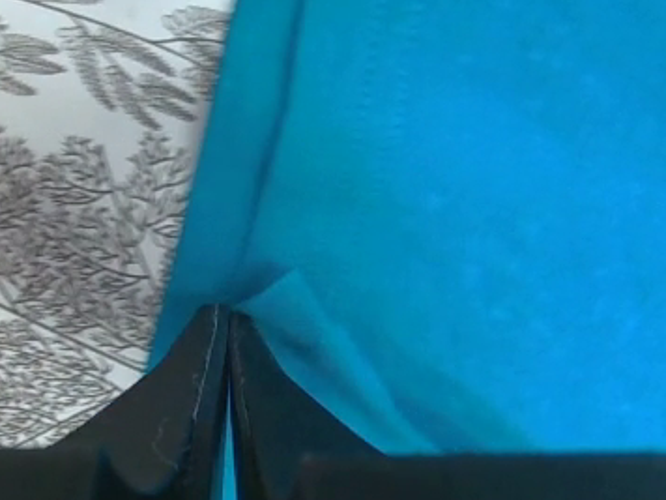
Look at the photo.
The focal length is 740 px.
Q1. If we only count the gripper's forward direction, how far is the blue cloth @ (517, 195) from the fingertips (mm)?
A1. 15 mm

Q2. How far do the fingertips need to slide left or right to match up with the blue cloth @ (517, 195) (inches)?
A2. 2.2 in to the right

